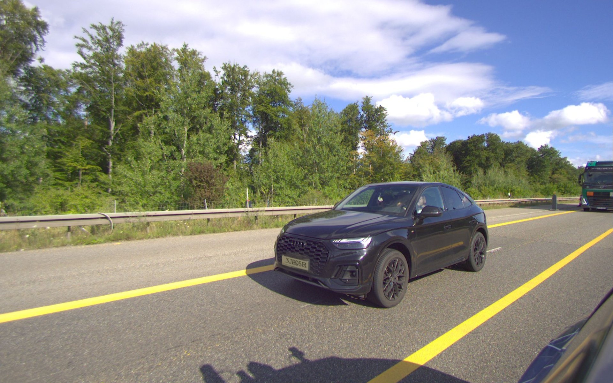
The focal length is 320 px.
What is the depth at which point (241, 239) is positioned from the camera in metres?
9.07

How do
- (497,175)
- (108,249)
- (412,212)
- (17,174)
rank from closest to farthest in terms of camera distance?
(412,212), (108,249), (17,174), (497,175)

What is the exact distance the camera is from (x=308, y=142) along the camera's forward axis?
29.7 m

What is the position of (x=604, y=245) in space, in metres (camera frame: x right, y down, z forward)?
(8.21, 1.52, 8.61)

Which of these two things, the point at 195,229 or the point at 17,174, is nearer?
the point at 195,229

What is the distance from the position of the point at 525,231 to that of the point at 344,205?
917 centimetres

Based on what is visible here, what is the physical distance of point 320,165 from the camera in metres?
28.9

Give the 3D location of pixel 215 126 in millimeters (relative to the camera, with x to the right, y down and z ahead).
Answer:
(-6399, -4289, 23179)

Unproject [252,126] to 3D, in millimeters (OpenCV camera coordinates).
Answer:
(-10788, -12778, 68989)

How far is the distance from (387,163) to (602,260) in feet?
229

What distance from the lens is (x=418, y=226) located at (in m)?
4.64

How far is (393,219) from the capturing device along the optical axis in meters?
4.24

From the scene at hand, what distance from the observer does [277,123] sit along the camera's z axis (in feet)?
199

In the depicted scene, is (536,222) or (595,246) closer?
(595,246)

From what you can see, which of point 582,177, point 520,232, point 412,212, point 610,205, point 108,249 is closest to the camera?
point 412,212

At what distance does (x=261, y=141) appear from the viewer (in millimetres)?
59925

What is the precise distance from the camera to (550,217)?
1712 centimetres

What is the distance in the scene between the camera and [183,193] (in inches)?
853

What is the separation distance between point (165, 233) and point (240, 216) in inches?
123

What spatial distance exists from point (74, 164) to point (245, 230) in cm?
4611

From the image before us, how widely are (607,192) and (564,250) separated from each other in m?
22.5

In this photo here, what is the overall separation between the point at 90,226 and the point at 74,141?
156 feet

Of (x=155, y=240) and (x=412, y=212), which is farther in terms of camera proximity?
(x=155, y=240)
